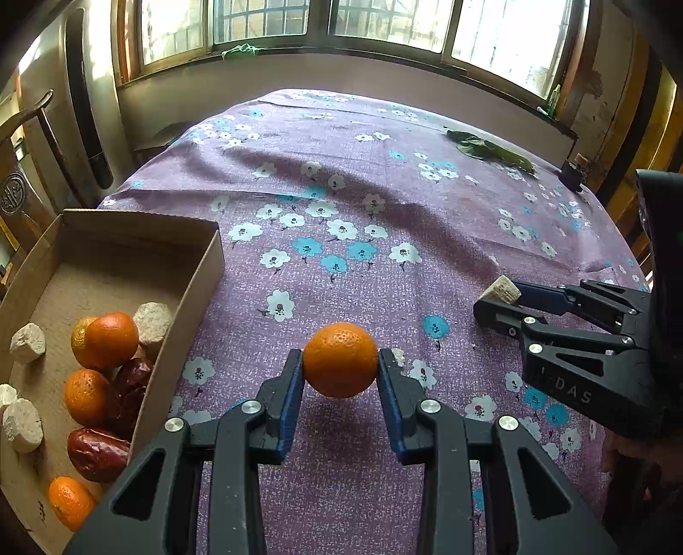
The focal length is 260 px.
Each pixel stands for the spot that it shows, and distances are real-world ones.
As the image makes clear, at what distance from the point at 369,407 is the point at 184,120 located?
68.58 inches

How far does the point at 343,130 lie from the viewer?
353 mm

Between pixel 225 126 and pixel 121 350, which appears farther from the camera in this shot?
pixel 225 126

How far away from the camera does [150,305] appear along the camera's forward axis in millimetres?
129

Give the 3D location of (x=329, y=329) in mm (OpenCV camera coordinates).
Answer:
(-5, 19, 115)

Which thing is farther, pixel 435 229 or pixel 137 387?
pixel 435 229

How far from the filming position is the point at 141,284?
0.15m

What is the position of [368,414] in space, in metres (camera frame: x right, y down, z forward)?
(0.014, 0.068, 0.129)

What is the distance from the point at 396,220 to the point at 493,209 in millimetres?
144

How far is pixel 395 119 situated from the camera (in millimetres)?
424

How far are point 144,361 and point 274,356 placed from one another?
2.98 inches

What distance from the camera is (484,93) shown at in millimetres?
802

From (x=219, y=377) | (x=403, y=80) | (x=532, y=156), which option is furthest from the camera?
(x=403, y=80)

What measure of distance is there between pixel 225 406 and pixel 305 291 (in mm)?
89

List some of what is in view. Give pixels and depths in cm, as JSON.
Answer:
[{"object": "cardboard box", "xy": [187, 294], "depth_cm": 12.0}, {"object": "loose orange", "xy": [341, 377], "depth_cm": 10.6}]

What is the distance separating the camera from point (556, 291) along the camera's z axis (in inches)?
5.42

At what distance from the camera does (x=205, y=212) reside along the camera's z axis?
0.696 feet

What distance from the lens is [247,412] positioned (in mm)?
76
